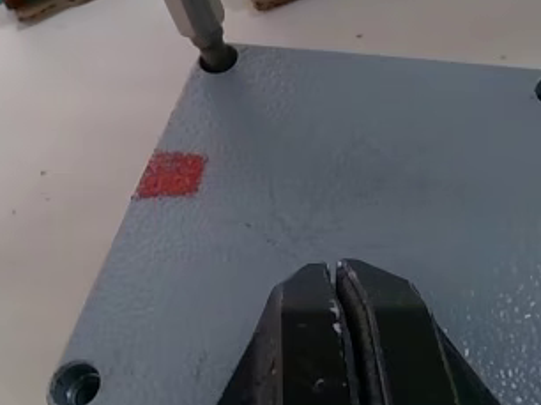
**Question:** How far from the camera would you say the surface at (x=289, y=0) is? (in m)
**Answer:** 0.225 metres

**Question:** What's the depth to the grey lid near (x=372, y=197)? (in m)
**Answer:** 0.111 metres

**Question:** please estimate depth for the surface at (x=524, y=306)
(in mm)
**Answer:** 98 millimetres

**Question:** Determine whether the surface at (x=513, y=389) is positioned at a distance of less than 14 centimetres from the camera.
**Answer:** yes

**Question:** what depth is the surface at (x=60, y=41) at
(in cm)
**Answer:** 23.3 centimetres

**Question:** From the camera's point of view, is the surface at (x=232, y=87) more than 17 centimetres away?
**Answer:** no

